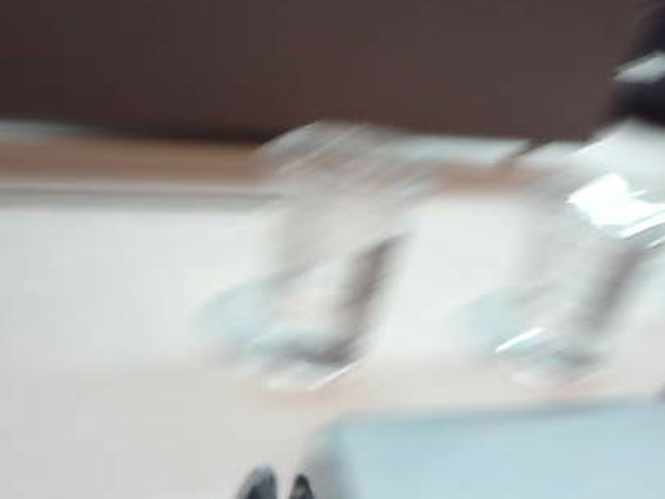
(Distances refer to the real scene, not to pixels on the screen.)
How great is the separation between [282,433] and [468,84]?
0.522 m

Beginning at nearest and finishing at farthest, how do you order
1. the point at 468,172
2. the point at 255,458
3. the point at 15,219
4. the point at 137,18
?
the point at 255,458 → the point at 15,219 → the point at 137,18 → the point at 468,172

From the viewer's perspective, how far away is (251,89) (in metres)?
0.746

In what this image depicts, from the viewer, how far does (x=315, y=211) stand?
39.8cm

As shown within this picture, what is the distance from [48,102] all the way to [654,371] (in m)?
0.565

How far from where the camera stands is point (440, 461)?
14.53 inches

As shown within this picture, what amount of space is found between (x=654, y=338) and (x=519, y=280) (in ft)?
0.361

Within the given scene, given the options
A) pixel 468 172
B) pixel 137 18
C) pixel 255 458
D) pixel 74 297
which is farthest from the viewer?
pixel 468 172

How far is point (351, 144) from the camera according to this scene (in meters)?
0.434

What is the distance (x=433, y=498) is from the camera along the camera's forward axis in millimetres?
347

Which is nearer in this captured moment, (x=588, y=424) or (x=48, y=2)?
(x=588, y=424)

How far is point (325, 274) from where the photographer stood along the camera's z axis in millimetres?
418

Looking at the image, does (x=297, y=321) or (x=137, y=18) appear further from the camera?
(x=137, y=18)

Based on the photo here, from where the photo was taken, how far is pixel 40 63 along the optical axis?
2.227 ft

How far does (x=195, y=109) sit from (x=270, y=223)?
0.581 ft

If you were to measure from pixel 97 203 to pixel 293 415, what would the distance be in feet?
0.959

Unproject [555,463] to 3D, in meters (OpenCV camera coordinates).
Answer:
(0.112, 0.107, 0.380)

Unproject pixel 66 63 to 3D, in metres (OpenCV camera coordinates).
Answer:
(-0.243, -0.171, 0.684)

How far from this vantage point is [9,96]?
0.687 metres

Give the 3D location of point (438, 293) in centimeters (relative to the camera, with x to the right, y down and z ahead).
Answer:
(8.1, 3.4, 57.2)

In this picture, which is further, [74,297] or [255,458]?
[74,297]

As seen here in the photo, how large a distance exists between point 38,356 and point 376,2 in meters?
0.475

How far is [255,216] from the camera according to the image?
0.643 meters
